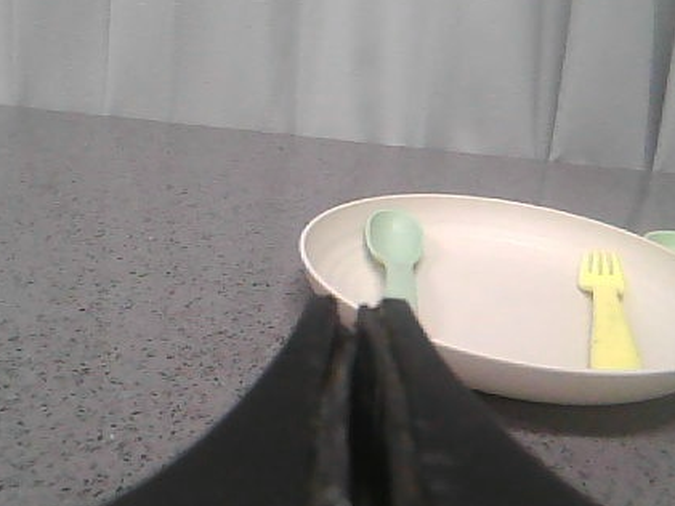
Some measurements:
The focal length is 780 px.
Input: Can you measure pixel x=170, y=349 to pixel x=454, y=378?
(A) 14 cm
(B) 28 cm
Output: (B) 28 cm
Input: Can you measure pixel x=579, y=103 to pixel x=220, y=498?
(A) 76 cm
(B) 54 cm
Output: (A) 76 cm
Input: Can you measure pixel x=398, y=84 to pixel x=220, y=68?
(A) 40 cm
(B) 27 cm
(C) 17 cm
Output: (C) 17 cm
